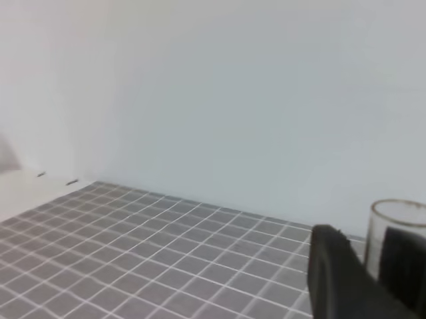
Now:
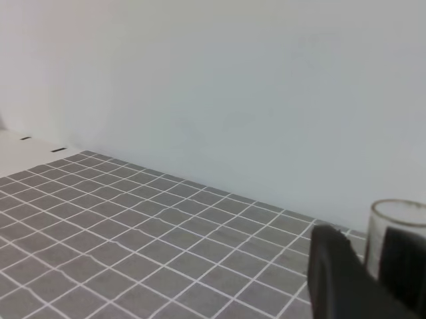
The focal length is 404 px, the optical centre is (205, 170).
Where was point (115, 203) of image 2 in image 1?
[126, 222]
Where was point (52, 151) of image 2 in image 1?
[66, 184]
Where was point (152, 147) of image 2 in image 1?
[153, 174]
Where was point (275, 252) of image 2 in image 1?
[258, 250]
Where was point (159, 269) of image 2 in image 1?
[167, 269]
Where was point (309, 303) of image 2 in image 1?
[282, 284]
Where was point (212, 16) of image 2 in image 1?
[194, 67]
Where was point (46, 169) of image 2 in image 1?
[65, 200]
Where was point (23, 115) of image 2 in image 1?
[38, 154]
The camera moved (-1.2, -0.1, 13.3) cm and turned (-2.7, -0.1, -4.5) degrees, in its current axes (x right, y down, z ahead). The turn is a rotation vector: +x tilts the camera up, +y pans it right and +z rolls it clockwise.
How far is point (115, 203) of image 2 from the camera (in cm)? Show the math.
In image 1: (126, 222)
Lens distortion: small
Without the rotation = (126, 222) rotated by (2.7, 0.1, 4.5) degrees = (124, 196)
Disparity in x = 124 − 115 = 9 px, too small to triangulate
Estimated depth ≈ 61.1 cm
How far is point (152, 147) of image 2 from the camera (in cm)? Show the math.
In image 1: (153, 174)
Lens distortion: small
Without the rotation = (153, 174) rotated by (2.7, 0.1, 4.5) degrees = (154, 151)
Disparity in y = 151 − 147 = 4 px, too small to triangulate
Estimated depth ≈ 73.2 cm
